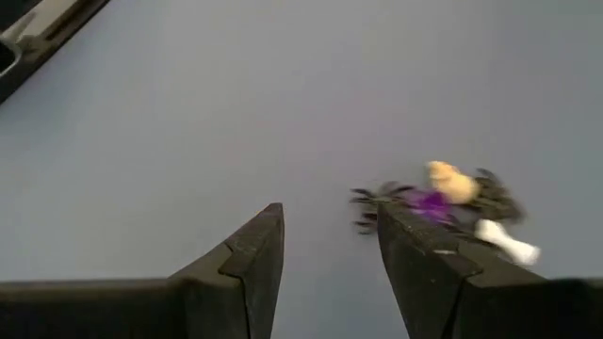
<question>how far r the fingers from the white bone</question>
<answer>9.4 centimeters</answer>
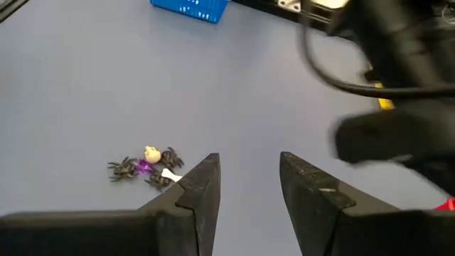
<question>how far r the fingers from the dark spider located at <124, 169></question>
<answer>18.9 centimeters</answer>
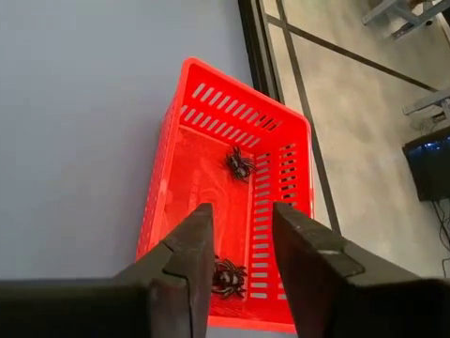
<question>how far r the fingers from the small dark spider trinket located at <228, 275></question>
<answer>12.0 centimeters</answer>
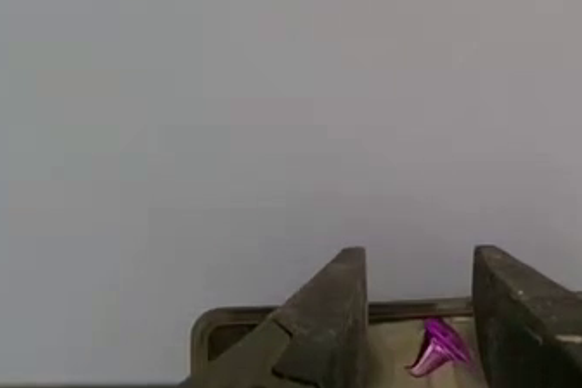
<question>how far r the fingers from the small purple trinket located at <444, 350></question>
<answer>10.5 centimeters</answer>
